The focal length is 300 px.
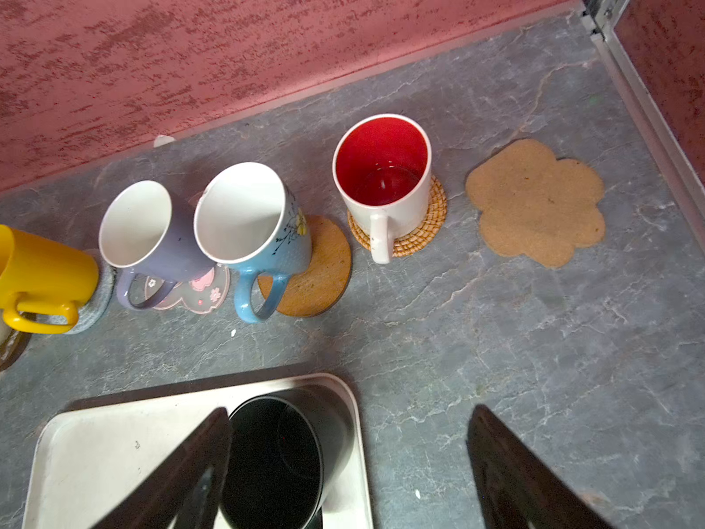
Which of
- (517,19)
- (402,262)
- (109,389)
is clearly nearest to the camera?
(402,262)

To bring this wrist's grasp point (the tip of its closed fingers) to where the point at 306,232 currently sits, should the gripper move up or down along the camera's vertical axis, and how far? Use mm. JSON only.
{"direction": "up", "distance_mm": 77}

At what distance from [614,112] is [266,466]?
0.46 metres

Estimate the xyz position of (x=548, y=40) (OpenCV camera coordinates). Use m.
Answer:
(0.226, -0.240, 0.344)

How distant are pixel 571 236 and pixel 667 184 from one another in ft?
0.32

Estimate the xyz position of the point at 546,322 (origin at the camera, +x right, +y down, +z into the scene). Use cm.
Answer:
(17.4, 4.9, 27.4)

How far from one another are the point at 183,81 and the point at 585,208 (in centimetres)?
49.2

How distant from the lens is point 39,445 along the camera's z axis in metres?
0.33

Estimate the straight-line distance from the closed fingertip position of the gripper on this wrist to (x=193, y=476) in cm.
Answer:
4.4

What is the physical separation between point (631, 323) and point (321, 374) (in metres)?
0.27

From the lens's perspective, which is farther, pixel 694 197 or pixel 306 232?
pixel 694 197

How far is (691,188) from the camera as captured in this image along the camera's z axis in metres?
0.33

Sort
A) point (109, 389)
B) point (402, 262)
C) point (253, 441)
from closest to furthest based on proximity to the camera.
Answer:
1. point (253, 441)
2. point (402, 262)
3. point (109, 389)

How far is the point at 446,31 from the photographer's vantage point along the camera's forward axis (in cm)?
38.8

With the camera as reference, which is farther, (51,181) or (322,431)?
(51,181)

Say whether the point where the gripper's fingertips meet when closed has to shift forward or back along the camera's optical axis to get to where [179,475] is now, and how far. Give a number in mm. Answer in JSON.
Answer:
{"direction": "back", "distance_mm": 27}

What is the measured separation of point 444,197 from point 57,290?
452 mm

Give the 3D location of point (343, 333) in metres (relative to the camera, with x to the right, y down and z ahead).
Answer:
(-0.010, 0.067, 0.309)

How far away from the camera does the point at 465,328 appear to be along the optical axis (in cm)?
28.7

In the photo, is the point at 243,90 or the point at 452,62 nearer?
the point at 452,62

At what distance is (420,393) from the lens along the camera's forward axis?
11.03 inches

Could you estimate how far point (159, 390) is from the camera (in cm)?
33.6

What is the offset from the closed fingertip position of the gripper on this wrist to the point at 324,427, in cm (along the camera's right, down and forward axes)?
(-1.8, 5.8, 11.4)

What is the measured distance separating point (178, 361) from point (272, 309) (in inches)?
6.47

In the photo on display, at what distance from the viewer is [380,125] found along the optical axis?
0.27 meters

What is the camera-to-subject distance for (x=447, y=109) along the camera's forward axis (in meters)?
0.35

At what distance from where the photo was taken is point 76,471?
327 millimetres
